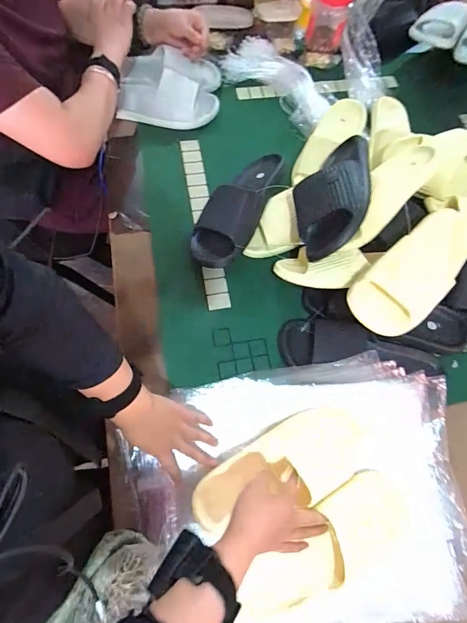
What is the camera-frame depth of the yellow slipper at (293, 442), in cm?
50.0
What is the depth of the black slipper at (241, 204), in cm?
66.1
